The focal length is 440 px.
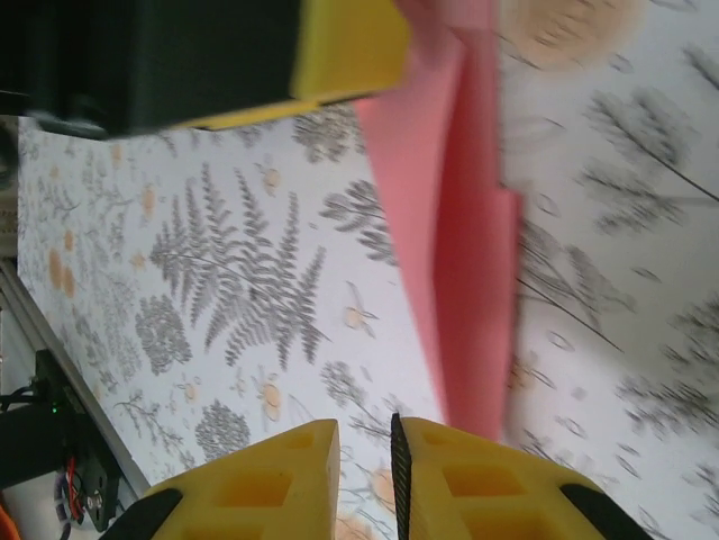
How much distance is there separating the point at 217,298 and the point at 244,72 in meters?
0.16

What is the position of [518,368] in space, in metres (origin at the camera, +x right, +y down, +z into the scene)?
(0.045, 0.029, 0.126)

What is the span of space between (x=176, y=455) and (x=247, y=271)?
14.9 centimetres

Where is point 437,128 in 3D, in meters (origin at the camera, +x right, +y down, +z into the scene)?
(0.023, -0.043, 0.134)

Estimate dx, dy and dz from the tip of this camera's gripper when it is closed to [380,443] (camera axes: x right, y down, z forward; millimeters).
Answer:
(5, 29, 70)

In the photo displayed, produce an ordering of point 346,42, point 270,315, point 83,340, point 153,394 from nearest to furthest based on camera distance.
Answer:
point 346,42 < point 270,315 < point 153,394 < point 83,340

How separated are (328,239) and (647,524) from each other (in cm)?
13.1

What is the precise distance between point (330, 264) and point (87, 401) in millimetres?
339

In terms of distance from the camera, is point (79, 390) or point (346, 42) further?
point (79, 390)

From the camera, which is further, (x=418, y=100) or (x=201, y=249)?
(x=201, y=249)

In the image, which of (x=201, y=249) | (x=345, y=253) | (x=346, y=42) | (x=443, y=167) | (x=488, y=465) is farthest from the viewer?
(x=201, y=249)

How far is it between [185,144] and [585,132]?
0.20 m

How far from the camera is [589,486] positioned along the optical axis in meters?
0.06

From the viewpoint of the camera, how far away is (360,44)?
0.10 metres

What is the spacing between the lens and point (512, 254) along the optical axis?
12.5 cm

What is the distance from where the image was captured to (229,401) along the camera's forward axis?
0.23 meters

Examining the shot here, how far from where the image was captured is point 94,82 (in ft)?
0.31

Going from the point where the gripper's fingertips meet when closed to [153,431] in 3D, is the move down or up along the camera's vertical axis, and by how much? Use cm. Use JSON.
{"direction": "down", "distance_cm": 7.5}

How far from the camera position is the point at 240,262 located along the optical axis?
0.700 feet

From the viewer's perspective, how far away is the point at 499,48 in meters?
0.12

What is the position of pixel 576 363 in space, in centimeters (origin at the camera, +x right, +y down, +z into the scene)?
(5.7, 2.5, 11.6)

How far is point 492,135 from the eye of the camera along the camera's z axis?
126 millimetres

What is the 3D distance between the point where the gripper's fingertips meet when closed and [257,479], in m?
0.03

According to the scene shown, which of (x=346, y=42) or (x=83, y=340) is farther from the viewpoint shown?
(x=83, y=340)

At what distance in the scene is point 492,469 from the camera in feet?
0.23

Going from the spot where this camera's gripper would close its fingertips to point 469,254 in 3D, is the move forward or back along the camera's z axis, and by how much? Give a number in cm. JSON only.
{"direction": "forward", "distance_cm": 3.9}

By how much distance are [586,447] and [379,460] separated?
0.08 m
